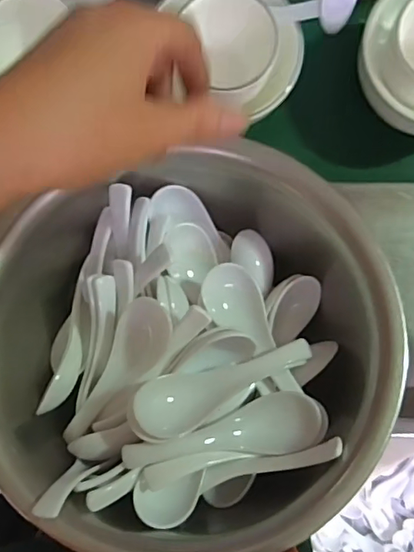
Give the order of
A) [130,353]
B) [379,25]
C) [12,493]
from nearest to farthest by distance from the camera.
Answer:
[12,493] < [130,353] < [379,25]

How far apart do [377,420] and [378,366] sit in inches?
1.29

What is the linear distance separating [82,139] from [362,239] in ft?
0.586

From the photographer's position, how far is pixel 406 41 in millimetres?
451

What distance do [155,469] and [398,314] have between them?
166 millimetres

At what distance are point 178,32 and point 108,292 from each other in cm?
15.0

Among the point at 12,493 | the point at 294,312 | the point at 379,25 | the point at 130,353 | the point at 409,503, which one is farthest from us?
the point at 409,503

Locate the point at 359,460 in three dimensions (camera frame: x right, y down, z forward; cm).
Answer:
(8.4, 10.4, 27.2)

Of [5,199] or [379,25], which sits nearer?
[5,199]

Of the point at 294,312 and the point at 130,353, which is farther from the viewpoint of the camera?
the point at 294,312

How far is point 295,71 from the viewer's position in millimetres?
420

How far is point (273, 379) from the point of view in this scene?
31.8 centimetres

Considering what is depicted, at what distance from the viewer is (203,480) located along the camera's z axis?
0.295 m

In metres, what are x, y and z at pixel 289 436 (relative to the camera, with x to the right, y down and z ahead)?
(0.050, 0.101, 0.304)

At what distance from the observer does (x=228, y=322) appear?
323 millimetres

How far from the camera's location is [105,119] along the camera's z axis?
210mm

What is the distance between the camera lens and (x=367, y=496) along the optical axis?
36.94 inches

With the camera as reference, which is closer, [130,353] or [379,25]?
[130,353]

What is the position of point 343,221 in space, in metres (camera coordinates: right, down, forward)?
(0.081, -0.028, 0.319)

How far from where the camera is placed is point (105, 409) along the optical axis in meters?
0.319

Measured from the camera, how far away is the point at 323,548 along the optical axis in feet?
3.110

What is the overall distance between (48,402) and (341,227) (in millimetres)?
210

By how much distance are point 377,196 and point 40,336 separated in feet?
0.923
